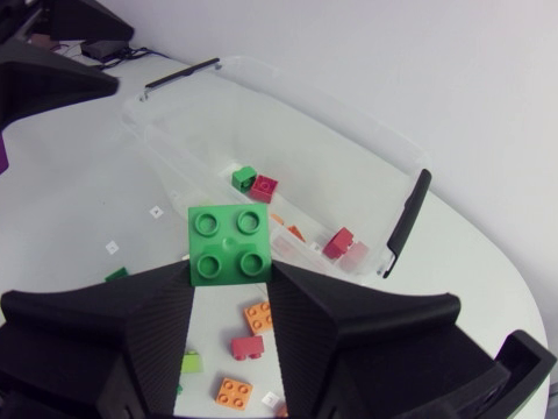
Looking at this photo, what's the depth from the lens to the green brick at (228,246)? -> Roughly 10 cm.
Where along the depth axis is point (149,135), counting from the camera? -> Roughly 20 cm.
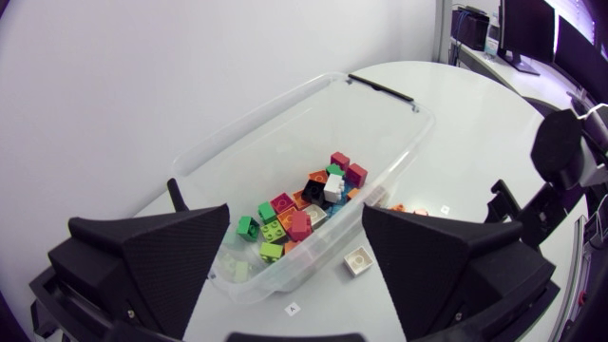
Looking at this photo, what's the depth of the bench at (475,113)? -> Roughly 45 cm.
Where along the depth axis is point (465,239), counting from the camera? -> Roughly 4 cm.
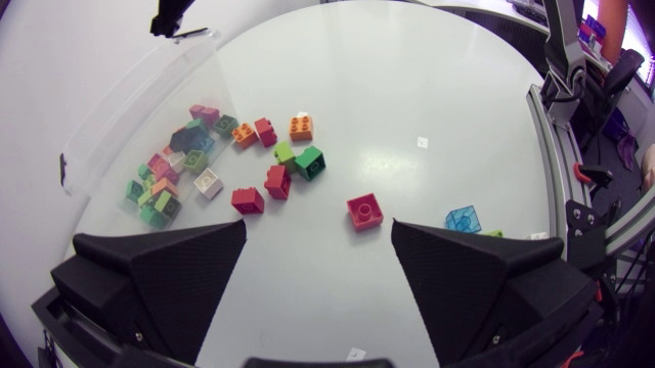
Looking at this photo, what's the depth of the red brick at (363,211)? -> Roughly 25 cm.
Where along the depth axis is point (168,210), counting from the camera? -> Roughly 28 cm.
